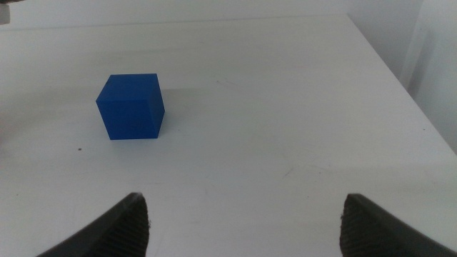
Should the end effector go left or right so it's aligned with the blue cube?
I'd say left.
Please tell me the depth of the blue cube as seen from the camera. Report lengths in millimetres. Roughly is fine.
Roughly 315 mm from the viewpoint.
